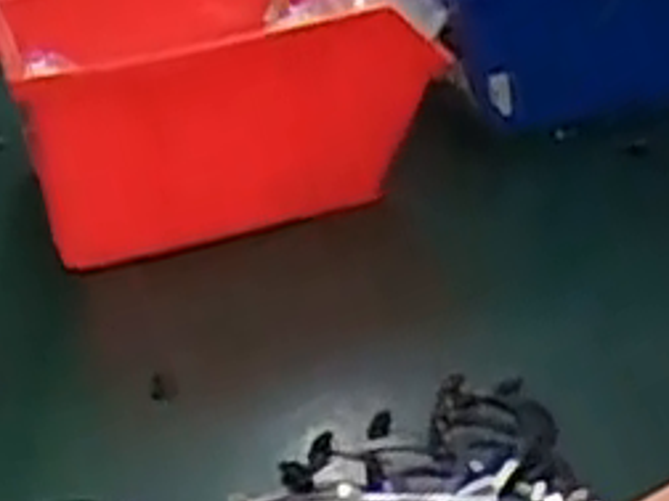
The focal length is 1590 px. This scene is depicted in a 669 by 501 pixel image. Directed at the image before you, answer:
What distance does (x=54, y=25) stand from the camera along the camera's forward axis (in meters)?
0.553

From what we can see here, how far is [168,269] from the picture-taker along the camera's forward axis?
479mm

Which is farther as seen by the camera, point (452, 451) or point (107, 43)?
point (107, 43)

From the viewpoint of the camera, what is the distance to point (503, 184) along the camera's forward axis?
0.521 metres

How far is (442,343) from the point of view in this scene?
1.769ft

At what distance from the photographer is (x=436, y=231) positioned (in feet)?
1.692

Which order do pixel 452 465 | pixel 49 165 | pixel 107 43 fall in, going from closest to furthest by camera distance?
1. pixel 452 465
2. pixel 49 165
3. pixel 107 43

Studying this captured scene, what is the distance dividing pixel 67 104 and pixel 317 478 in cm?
15.2

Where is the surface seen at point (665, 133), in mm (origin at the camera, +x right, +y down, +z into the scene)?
(111, -39, 530)

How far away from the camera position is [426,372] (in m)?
0.541

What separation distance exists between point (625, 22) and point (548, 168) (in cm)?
5.5

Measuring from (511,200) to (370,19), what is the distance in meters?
0.092

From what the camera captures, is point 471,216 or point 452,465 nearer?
point 452,465

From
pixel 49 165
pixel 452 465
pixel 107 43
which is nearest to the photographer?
pixel 452 465

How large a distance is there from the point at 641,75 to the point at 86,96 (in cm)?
18.5

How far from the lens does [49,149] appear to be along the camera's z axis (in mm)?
470

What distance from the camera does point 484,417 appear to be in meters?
0.385

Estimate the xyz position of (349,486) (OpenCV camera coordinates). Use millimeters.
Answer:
(3, 53, 359)

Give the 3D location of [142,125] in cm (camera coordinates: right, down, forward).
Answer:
(-5.7, -3.7, 47.3)

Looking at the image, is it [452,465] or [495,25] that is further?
[495,25]

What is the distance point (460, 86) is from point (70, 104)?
4.89 inches

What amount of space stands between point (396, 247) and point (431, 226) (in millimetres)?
14

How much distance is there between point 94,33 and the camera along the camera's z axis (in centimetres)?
56.2
